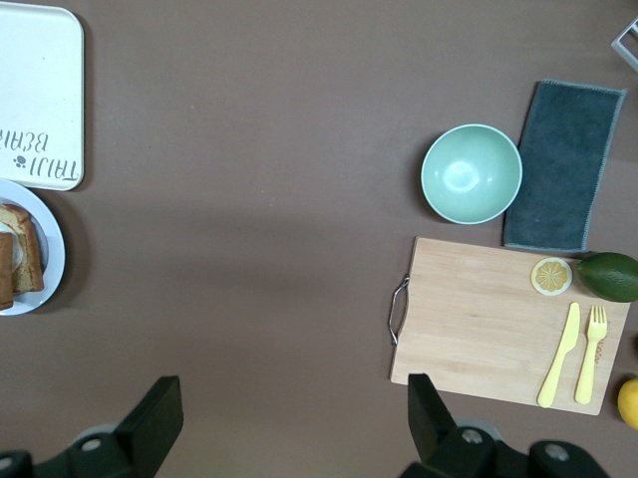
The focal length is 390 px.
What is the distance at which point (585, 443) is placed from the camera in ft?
2.011

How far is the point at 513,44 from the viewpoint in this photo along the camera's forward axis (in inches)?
21.04

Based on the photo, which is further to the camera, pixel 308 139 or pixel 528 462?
pixel 308 139

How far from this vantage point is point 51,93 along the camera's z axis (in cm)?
58.5

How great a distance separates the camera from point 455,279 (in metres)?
0.580

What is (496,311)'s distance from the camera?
58.3cm

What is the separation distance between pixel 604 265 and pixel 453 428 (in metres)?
0.525

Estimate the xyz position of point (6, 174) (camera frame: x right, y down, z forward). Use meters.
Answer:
(-0.503, -0.105, 0.610)

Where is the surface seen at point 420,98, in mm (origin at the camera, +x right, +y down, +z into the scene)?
(142, -205, 553)

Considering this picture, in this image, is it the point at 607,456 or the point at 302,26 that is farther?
the point at 607,456

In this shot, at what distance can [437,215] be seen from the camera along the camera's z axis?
22.75 inches

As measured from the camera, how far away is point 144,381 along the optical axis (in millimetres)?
651

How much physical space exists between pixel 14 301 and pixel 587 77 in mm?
932

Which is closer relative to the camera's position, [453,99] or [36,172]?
[453,99]

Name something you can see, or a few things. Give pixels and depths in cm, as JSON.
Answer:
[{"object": "plate", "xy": [55, 234], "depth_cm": 58.8}, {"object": "cutting board", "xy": [499, 324], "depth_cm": 58.5}]

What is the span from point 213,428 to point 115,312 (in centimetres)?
25.9

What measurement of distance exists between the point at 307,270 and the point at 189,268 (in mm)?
189

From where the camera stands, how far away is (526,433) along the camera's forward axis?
61.5 cm
